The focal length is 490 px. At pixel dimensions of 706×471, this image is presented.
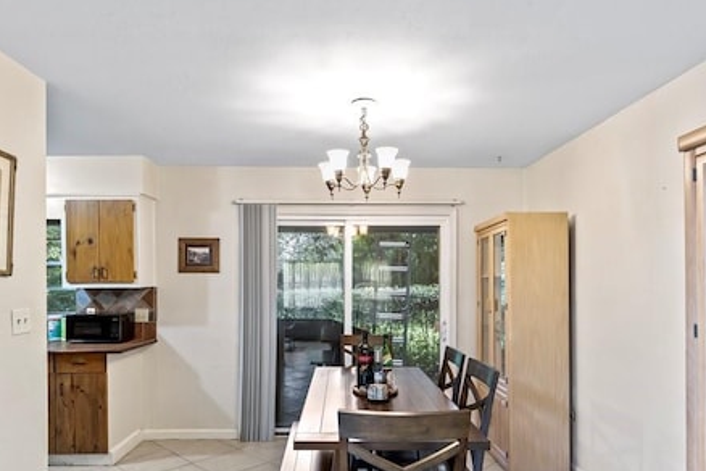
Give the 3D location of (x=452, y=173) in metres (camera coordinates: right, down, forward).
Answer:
(0.91, -0.56, 4.62)

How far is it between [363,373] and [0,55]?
2.39 m

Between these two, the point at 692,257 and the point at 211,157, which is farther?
the point at 211,157

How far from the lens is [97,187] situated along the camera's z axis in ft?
13.6

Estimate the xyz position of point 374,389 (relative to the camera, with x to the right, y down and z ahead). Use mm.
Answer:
(116, 831, 2601)

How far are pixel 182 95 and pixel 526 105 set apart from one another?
6.50ft

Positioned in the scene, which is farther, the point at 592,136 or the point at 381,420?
the point at 592,136

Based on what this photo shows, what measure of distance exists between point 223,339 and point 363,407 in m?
2.26

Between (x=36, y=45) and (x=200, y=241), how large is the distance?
238 cm

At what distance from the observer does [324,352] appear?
459 centimetres

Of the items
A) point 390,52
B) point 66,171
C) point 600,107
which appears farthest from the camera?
point 66,171

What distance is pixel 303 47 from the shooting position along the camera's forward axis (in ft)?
7.40

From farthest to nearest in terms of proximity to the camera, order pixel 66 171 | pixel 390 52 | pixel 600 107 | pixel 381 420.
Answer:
pixel 66 171 → pixel 600 107 → pixel 390 52 → pixel 381 420

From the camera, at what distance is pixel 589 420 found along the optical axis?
332 cm

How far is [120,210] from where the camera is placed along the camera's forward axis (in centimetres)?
412

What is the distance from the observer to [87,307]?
434cm

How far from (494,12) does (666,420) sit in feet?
7.25

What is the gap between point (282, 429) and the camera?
4.41 metres

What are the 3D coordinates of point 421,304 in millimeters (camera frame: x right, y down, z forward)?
(643, 652, 4622)

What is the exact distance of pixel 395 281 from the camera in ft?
15.2

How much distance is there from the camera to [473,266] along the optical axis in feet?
14.9

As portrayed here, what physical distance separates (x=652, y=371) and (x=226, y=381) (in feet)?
10.8

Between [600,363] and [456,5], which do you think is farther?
[600,363]
